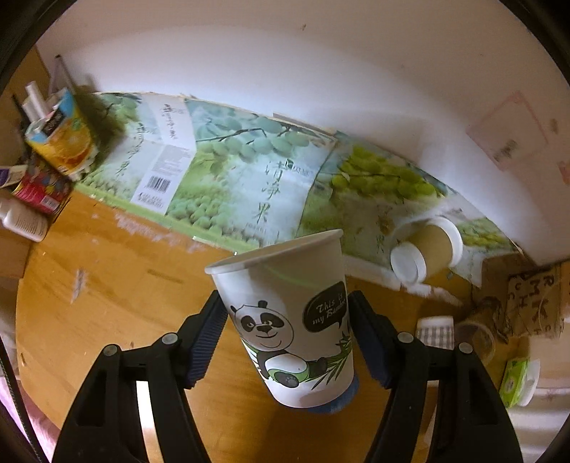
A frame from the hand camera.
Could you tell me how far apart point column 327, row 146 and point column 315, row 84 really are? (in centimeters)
7.0 centimeters
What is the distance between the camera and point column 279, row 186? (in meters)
0.265 meters
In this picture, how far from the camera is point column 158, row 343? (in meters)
0.066 meters
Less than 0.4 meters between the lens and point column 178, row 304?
Yes
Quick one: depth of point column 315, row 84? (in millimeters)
140 millimeters
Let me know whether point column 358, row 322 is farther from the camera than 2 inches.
Yes
